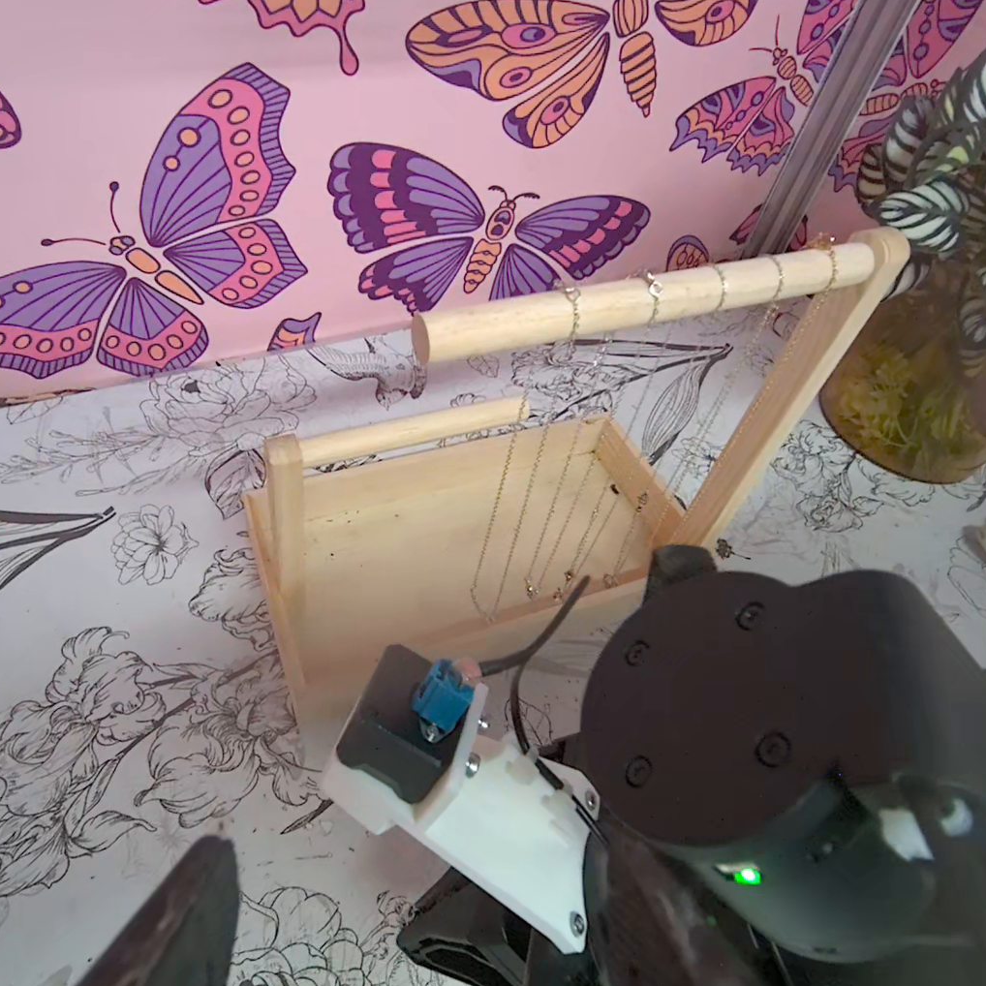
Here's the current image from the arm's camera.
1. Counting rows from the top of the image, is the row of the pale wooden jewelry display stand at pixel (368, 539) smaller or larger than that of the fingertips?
smaller
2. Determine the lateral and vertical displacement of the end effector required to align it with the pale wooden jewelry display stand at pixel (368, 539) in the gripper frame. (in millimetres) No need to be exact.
left 41 mm, down 146 mm
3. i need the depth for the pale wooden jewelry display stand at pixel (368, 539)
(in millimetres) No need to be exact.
474 mm
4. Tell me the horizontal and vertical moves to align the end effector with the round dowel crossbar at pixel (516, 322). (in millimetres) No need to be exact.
right 34 mm, up 35 mm
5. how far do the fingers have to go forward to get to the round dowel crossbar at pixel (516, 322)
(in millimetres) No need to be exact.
186 mm
